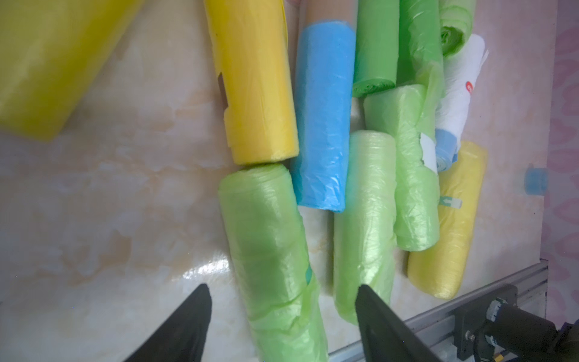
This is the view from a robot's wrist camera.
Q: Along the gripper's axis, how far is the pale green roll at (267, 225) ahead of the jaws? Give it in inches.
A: 1.3 inches.
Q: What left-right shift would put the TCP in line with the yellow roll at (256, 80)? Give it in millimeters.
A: 15 millimeters left.
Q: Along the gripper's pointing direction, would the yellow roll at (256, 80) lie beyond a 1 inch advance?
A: Yes.
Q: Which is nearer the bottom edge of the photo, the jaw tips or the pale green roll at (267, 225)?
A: The jaw tips.
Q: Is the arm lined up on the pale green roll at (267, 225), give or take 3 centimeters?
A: Yes.
